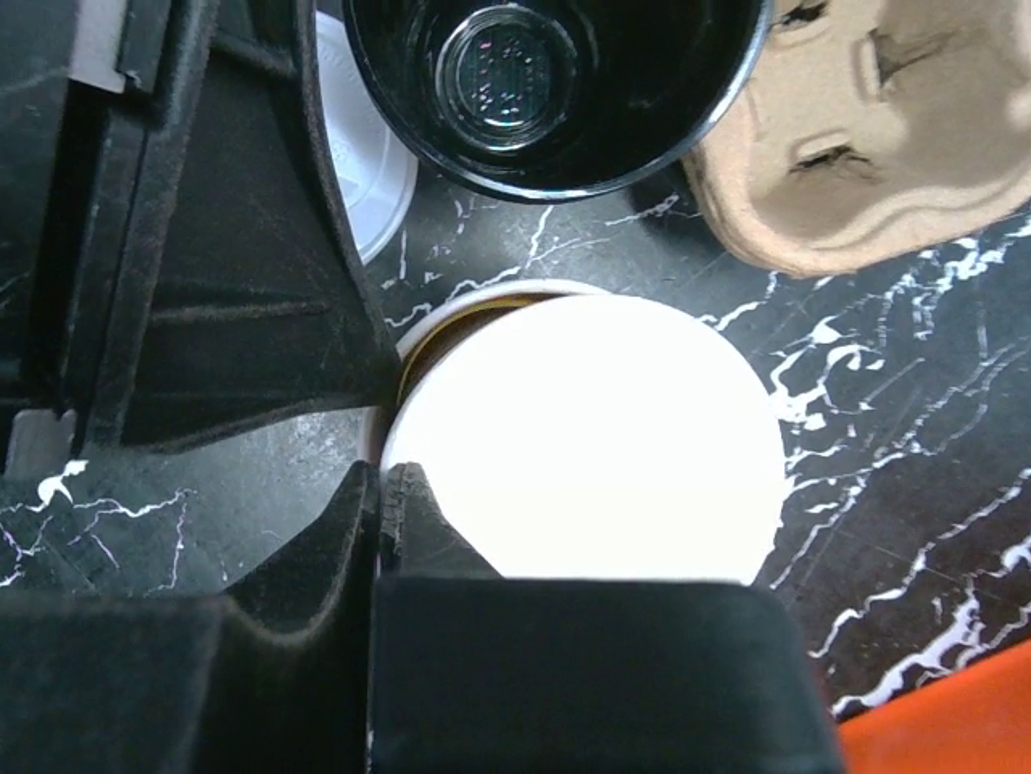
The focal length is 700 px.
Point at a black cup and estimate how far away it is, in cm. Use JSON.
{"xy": [550, 95], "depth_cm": 23.1}
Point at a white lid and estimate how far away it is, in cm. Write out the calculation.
Position in the image: (588, 431)
Edges: (394, 431), (782, 442)
Size in the image = sqrt((782 - 394)**2 + (442 - 431)**2) = 388 px
Physical size ~ 8.2 cm
Depth = focal length * physical size / size in the image = 700 * 8.2 / 388 = 14.8 cm
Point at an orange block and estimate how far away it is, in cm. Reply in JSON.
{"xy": [1006, 718], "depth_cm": 26.4}
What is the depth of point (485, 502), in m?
0.14
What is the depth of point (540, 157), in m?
0.22
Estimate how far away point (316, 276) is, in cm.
13.4
